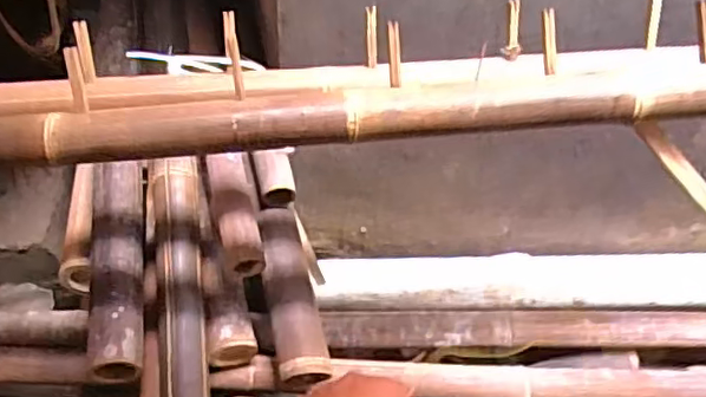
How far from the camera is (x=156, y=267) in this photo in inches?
45.98

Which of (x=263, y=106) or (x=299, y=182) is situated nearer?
(x=263, y=106)

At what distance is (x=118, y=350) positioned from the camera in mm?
1033

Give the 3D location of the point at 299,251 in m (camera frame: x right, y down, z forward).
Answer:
(-0.093, 0.089, 1.182)

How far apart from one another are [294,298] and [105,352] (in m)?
0.310

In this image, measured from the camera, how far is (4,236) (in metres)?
1.794

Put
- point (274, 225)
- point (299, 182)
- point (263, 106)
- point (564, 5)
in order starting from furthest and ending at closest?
point (299, 182) → point (274, 225) → point (564, 5) → point (263, 106)

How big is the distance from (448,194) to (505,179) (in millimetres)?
120

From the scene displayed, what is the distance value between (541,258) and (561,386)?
12.97 inches

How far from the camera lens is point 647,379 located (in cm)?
127.4

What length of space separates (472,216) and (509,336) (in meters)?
0.279

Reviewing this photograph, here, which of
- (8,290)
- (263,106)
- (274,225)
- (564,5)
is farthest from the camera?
(8,290)

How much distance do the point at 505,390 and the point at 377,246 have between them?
1.429 ft

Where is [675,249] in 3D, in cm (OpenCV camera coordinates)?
(67.1, 10.8, 153.9)

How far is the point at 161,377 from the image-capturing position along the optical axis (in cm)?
110.2

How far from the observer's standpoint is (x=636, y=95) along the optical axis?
818mm

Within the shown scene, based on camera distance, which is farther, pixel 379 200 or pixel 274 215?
pixel 379 200

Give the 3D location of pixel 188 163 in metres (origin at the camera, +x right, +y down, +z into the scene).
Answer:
(-0.300, -0.063, 1.239)

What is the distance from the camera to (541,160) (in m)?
1.291

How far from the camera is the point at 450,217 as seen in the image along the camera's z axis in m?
1.470

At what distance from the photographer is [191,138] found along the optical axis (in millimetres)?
811

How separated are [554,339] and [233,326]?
0.576 m

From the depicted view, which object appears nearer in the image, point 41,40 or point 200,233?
point 200,233
